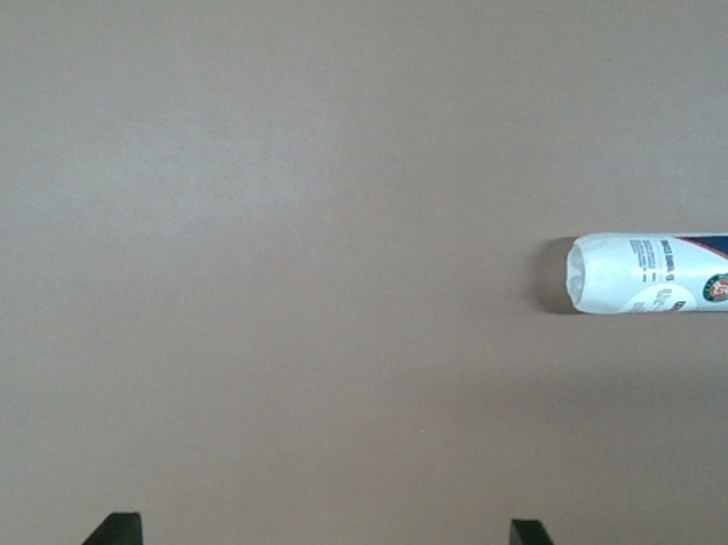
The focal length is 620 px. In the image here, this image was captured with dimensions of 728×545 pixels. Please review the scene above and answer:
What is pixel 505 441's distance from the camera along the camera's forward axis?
63.4 cm

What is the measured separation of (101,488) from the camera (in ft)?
2.142

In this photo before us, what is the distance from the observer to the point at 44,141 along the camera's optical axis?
0.630 meters

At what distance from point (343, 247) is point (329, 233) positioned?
0.020 meters

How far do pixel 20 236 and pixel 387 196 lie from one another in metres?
0.377

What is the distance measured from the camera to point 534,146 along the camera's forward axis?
2.015 ft

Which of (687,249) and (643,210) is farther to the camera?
(643,210)

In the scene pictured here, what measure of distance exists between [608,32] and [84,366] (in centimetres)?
62.0

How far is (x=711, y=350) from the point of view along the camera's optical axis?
620mm

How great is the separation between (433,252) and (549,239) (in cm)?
11.5

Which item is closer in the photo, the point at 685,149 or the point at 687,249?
the point at 687,249

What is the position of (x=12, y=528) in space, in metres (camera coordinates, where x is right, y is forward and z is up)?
(-0.388, 0.660, -0.281)

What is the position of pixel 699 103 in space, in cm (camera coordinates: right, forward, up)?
(32.3, 60.6, 16.2)

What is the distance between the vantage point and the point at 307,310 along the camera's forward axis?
0.632 meters

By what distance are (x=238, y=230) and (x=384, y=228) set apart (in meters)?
0.146

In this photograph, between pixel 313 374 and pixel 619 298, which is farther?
pixel 313 374

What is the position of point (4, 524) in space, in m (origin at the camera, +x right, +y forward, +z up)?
(-0.396, 0.660, -0.277)

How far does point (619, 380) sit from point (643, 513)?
148 millimetres

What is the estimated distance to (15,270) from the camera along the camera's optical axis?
64.0cm

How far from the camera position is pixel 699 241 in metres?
0.556

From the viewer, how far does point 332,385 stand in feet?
2.088
